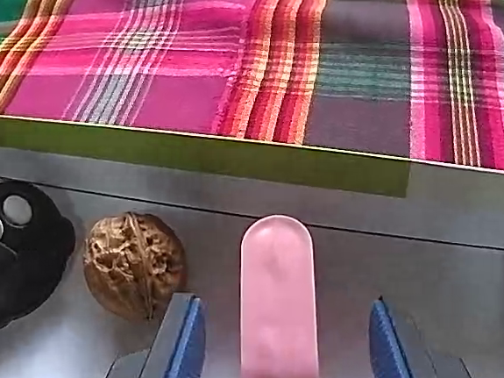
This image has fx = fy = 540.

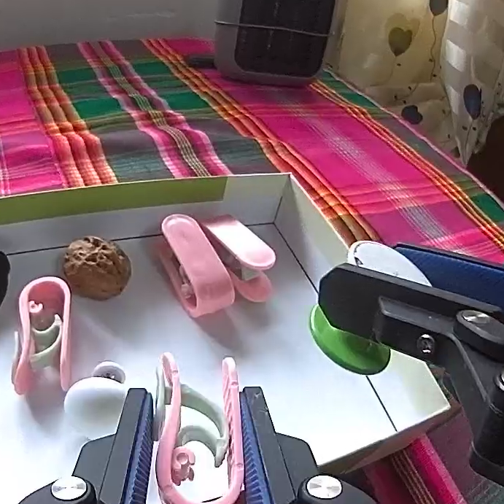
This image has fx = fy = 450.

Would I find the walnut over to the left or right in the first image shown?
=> left
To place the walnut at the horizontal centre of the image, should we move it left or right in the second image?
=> right
